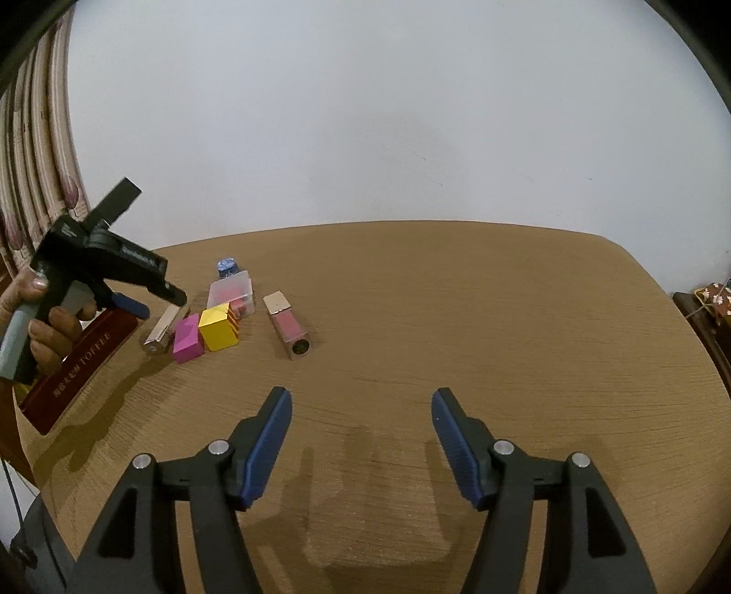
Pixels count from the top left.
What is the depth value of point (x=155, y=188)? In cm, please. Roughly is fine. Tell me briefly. The camera is 54 centimeters from point (x=155, y=188).
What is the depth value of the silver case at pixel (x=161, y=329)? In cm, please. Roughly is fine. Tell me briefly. The camera is 25 centimeters from the silver case at pixel (x=161, y=329).
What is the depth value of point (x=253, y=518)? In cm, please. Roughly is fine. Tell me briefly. The camera is 12 centimeters from point (x=253, y=518).
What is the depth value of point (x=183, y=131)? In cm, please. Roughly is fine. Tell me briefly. The camera is 44 centimeters from point (x=183, y=131).
